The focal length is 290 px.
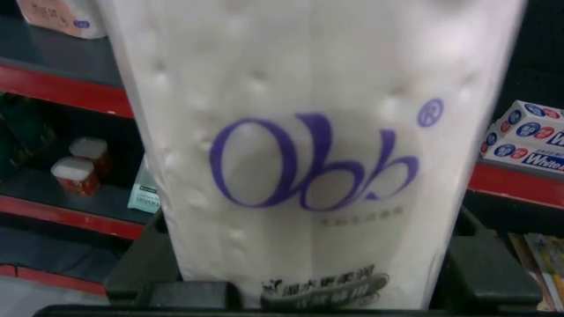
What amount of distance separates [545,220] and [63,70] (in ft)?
4.149

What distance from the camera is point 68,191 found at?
0.775 metres

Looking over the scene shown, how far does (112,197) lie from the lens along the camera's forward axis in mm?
777

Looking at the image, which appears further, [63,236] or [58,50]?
[63,236]

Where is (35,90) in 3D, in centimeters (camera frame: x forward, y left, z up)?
(44.3, 37.7, 10.6)

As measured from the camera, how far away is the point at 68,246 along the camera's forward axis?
3.488 ft

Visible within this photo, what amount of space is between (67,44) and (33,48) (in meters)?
0.049

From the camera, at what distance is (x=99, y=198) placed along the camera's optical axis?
77.2cm

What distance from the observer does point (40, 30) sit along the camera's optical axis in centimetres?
52.0

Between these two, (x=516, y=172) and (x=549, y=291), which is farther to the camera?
(x=549, y=291)

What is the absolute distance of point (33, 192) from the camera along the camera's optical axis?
76.8 centimetres

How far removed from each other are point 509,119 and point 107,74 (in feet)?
1.957

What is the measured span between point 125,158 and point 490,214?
1116mm

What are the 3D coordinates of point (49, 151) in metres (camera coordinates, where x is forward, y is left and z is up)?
(0.847, 0.679, 0.021)

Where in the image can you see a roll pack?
(318,132)

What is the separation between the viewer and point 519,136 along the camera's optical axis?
0.403m

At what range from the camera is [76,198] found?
0.767 m

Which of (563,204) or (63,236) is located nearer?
(563,204)
